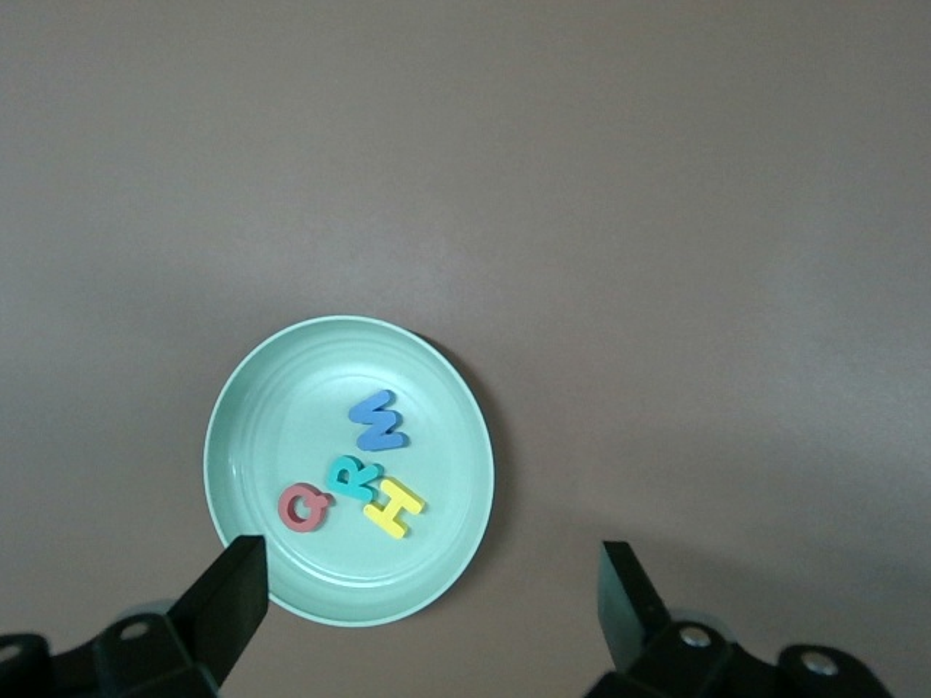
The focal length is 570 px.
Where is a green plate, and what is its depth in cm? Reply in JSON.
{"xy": [280, 429], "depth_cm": 39.3}
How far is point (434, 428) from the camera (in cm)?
36.9
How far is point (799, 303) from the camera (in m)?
0.335
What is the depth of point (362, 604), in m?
0.365
